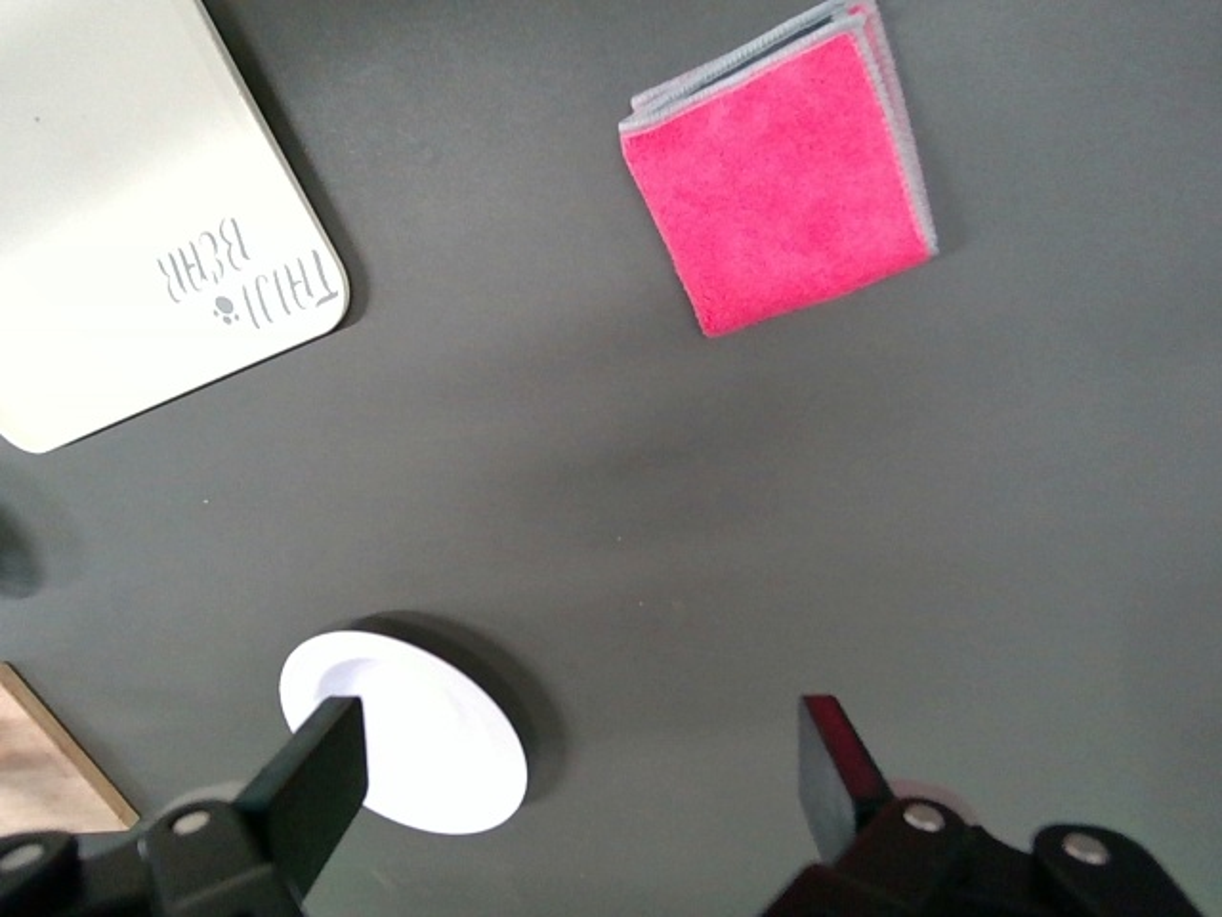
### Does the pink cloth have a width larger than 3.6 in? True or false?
true

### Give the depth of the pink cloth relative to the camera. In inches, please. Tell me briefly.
Looking through the camera, the pink cloth is about 13.7 in away.

